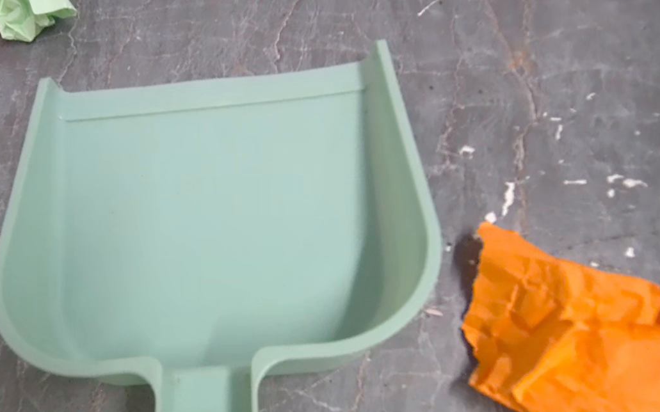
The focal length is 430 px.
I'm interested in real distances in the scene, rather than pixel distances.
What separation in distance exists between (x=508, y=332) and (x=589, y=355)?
2.1 cm

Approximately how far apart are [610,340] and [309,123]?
0.12m

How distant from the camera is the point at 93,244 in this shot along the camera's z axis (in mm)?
150

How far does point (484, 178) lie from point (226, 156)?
0.323ft

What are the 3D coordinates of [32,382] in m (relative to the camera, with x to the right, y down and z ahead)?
(-0.103, 0.057, 0.126)

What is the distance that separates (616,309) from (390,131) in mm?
86

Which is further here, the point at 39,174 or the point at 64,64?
the point at 64,64

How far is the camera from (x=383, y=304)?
148 millimetres

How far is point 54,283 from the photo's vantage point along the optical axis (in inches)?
5.51

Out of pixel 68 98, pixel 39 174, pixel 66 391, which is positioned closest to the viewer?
pixel 66 391

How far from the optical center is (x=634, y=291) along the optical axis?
0.470 ft

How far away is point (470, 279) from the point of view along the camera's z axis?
16.2 cm

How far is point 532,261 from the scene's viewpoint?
15.0 centimetres

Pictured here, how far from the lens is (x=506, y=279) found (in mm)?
152

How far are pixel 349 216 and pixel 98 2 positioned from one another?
0.16 metres

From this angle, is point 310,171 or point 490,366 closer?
point 490,366

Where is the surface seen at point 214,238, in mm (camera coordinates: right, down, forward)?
(-43, 11, 156)

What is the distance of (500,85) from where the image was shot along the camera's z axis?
0.20 meters

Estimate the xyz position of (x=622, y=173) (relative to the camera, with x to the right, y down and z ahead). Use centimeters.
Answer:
(10.3, -0.9, 18.7)

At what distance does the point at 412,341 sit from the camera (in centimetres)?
15.0

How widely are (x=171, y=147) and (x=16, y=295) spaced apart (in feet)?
0.26

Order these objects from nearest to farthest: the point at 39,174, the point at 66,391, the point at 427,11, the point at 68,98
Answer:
1. the point at 66,391
2. the point at 39,174
3. the point at 68,98
4. the point at 427,11

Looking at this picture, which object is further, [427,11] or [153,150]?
[427,11]
